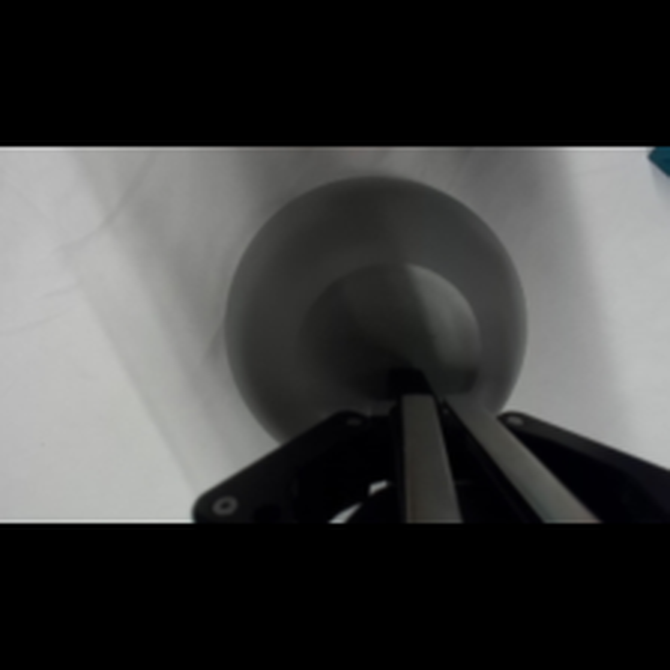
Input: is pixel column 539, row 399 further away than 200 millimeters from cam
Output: yes
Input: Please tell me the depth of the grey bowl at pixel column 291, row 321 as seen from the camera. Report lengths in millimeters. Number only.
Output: 173
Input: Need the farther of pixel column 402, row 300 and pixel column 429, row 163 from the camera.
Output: pixel column 429, row 163
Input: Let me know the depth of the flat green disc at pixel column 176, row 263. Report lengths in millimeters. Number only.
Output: not in the image
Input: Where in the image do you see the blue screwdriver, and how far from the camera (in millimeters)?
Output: no blue screwdriver in this image
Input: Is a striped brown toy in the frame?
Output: no
